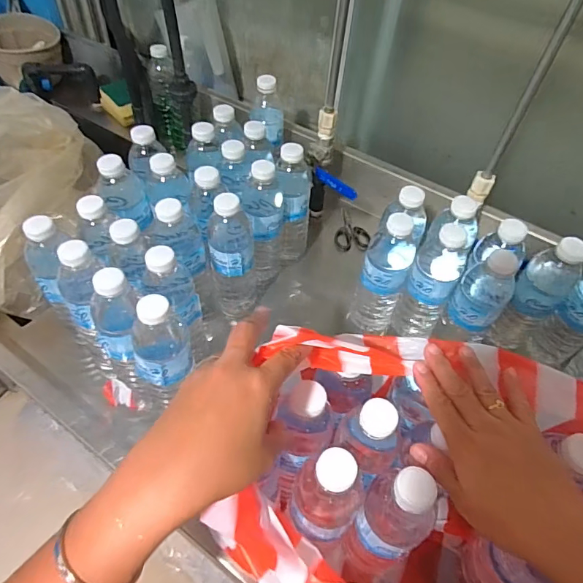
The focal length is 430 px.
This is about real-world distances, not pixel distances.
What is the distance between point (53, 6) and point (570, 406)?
135.9 cm

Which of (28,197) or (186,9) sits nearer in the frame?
(28,197)

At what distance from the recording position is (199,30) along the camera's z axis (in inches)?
32.56

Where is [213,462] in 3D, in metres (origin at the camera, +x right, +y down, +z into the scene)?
(-0.046, 0.101, 0.254)

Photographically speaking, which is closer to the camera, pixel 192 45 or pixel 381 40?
pixel 381 40

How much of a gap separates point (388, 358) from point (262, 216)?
0.967 ft

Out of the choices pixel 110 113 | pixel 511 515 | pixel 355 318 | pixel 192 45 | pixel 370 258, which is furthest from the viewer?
pixel 110 113

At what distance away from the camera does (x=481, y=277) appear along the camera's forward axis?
1.693ft

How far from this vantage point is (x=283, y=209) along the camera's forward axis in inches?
24.51

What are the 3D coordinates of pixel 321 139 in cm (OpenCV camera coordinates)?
(4.8, -24.1, 68.3)

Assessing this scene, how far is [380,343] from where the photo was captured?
40.4 cm

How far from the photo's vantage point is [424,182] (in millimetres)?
722

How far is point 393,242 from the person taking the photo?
52.7cm

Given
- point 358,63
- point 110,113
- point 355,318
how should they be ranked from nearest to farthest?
point 355,318 < point 358,63 < point 110,113

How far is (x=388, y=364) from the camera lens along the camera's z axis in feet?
1.274

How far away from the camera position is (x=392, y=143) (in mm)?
825

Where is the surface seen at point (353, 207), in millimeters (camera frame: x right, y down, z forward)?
(119, -159, 820)

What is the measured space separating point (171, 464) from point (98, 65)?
1099 mm

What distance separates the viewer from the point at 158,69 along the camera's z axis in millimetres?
858

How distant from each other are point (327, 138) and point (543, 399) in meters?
0.484

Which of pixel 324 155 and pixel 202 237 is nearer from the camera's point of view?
pixel 202 237

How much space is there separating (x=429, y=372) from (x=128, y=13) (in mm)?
1165

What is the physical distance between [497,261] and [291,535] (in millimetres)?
353
